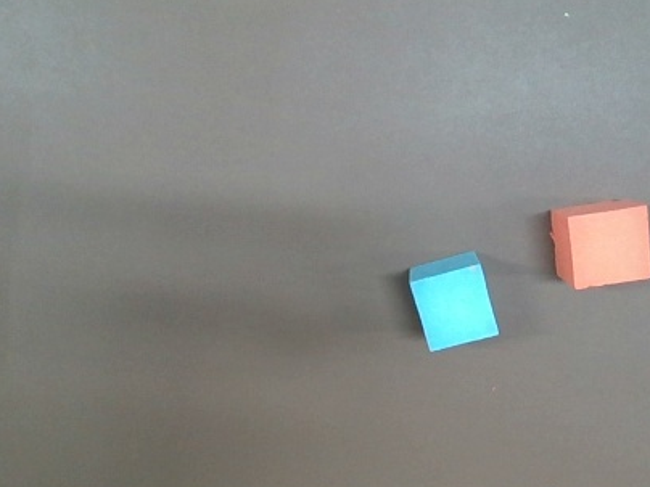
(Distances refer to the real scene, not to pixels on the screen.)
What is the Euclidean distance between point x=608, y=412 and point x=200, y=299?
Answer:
~38.6 centimetres
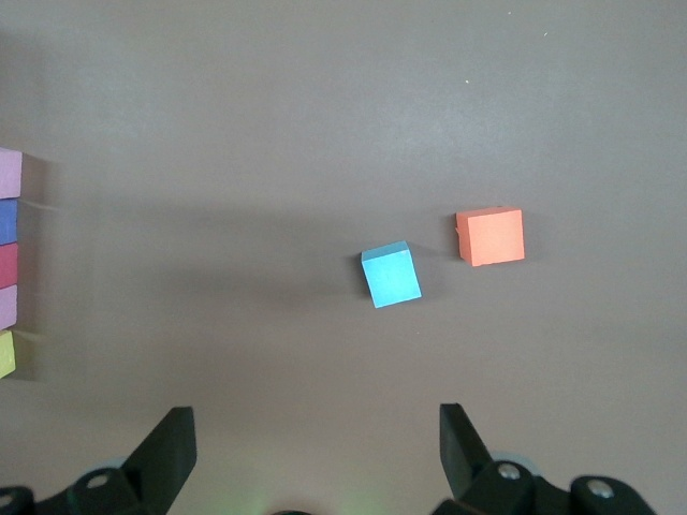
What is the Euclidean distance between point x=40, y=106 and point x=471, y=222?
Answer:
~55.6 centimetres
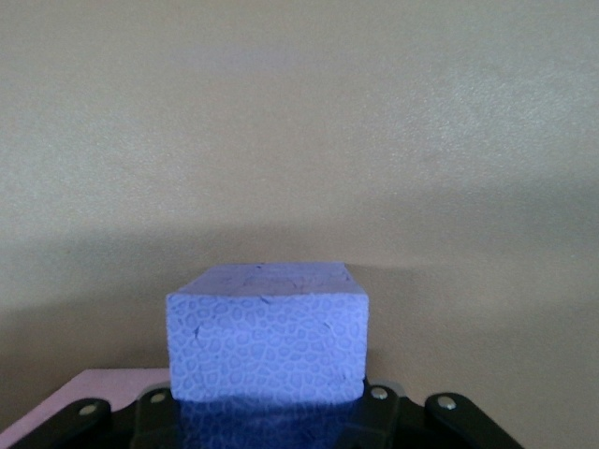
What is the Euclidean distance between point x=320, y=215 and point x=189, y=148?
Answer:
~6.7 centimetres
